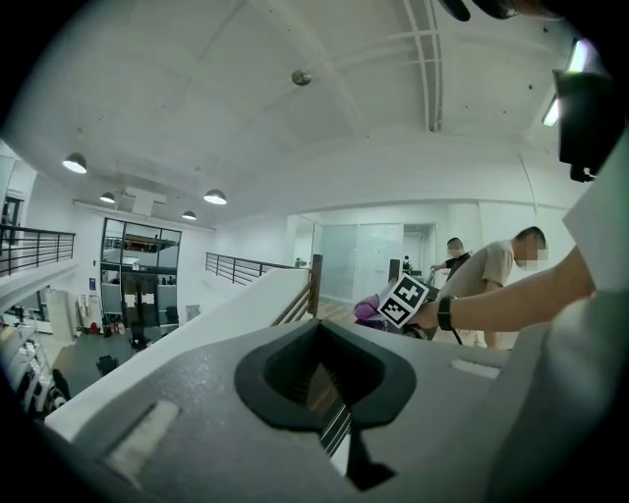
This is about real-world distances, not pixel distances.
**Question:** how far is it pixel (187,279) to pixel (335,234)
**Answer:** roughly 6.80 m

**Question:** how far is it pixel (384,263) to pixel (319,229)
**Answer:** roughly 2.28 m

**Question:** how far is it pixel (397,242) to pixel (312,303)
**Answer:** roughly 2.72 m

**Question:** If I'm looking through this camera, how far away is pixel (319,229)?
**Answer:** roughly 4.87 m

